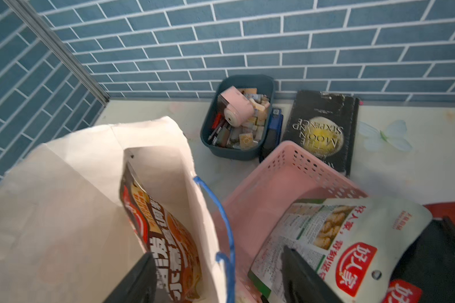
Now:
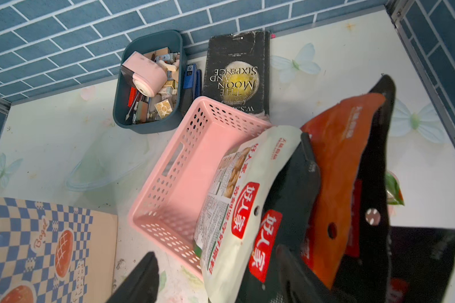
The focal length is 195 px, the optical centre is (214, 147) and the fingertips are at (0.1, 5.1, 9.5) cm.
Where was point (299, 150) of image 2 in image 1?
[432, 231]
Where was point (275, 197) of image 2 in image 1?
[402, 268]
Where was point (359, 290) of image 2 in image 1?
out of view
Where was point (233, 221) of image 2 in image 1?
[337, 274]
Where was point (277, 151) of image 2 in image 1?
[402, 223]
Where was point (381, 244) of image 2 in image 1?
out of view
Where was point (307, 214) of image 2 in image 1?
out of view
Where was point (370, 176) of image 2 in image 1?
out of view
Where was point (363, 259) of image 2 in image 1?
out of view
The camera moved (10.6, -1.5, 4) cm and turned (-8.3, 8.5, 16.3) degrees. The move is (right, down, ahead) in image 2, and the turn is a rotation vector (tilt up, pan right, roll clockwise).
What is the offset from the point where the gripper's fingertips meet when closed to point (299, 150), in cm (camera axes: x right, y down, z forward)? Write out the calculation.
Match in image 1: (432, 231)
Lens distortion: small
Without the rotation = (432, 231) rotated by (8.3, -8.5, -16.3) degrees = (380, 141)
Disparity in x = 380 - 299 = 81 px
Pixels from centre = 380 - 214 = 166 px
Depth = (focal length × move right - pixels from centre × move ahead) / disparity = (195 × 10.6 - 166 × 4) / 81 = (2067 - 664) / 81 = 1403 / 81 = 17.3 cm
Right of the camera = (x - centre x) × depth / focal length = (299 - 214) × 17.3 / 195 = 7.5 cm
Down from the camera = (y - centre y) × depth / focal length = (150 - 147) × 17.3 / 195 = 0.3 cm
Offset = (right, down, depth) - fingertips = (7.5, 0.3, 17.3) - (0.1, 5.1, 9.5) = (7.4, -4.8, 7.8) cm
Between the fingers? no
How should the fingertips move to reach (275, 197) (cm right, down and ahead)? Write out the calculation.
Match in image 1: (402, 268)
Lens distortion: small
Without the rotation = (402, 268) rotated by (8.3, -8.5, -16.3) degrees = (363, 178)
Disparity in x = 363 - 275 = 88 px
Pixels from centre = 363 - 214 = 149 px
Depth = (focal length × move right - pixels from centre × move ahead) / disparity = (195 × 10.6 - 149 × 4) / 88 = (2067 - 596) / 88 = 1471 / 88 = 16.7 cm
Right of the camera ≈ 5.3 cm
Down from the camera ≈ 4.0 cm
Offset = (right, down, depth) - fingertips = (5.3, 4.0, 16.7) - (0.1, 5.1, 9.5) = (5.2, -1.1, 7.2) cm
Between the fingers? no
